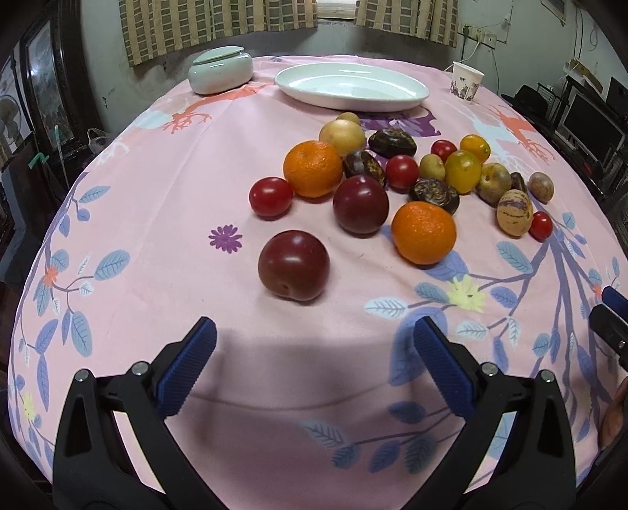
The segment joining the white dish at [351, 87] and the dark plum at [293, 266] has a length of 37.9 cm.
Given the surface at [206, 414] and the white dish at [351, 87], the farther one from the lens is the white dish at [351, 87].
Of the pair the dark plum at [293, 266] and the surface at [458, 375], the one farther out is the dark plum at [293, 266].
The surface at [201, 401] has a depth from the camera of 10.3 cm.
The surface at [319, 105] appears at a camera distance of 28.2 cm.
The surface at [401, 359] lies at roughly 11.6 cm from the camera.
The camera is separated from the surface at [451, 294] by 14.1 cm.
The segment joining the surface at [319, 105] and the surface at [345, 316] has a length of 27.4 cm.
